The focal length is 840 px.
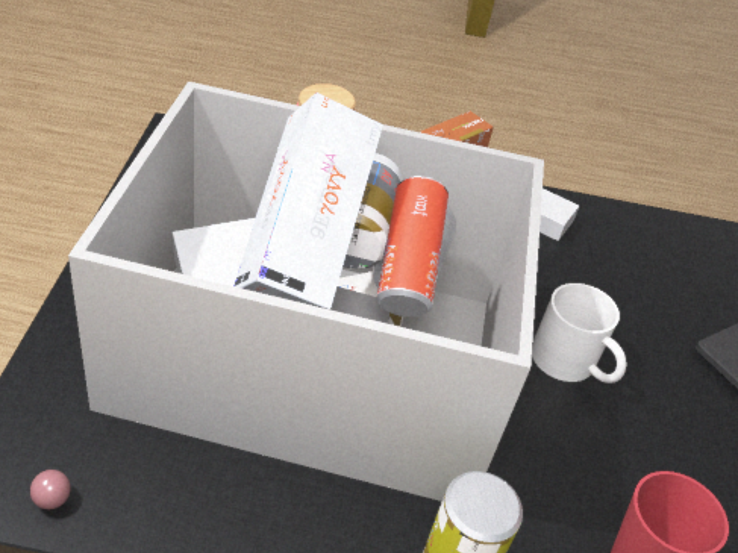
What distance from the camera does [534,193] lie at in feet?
2.85

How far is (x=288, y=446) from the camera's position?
2.747ft

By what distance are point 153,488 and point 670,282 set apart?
71.7 centimetres

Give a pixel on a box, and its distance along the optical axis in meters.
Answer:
[309, 203], 0.743 meters

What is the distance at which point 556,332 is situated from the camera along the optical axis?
3.118ft

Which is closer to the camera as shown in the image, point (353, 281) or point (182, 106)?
point (182, 106)

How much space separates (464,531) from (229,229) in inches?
16.32

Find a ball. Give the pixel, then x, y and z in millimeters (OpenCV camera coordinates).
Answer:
(50,490), at (-289, 194, 759)

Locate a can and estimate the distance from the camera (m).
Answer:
(412, 247), 0.796 m

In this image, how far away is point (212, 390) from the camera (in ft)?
2.62

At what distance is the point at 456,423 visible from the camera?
30.03 inches

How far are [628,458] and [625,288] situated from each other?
27.1cm

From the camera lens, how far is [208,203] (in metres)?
1.03

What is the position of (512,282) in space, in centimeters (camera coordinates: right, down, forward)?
(14.4, 0.6, 85.1)

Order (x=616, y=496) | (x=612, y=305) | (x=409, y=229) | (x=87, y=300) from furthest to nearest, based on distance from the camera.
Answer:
(x=612, y=305) → (x=616, y=496) → (x=409, y=229) → (x=87, y=300)

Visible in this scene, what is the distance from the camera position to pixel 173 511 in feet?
2.62

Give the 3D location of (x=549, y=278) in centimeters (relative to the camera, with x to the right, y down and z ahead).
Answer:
(23.5, 0.2, 111.1)

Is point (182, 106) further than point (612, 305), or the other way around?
point (612, 305)

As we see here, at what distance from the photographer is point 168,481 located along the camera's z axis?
82.0 cm

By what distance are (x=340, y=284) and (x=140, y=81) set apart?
75.54 inches
